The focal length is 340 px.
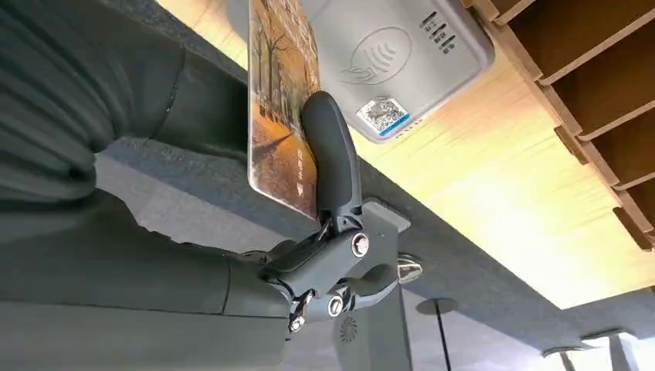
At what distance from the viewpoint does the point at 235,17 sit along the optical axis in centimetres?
19.4

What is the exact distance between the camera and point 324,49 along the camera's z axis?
0.559 ft

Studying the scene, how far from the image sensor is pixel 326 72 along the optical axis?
7.06 inches

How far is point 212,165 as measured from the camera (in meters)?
1.387

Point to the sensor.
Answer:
[385, 58]

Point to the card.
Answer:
[281, 100]

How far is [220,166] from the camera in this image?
139.4cm
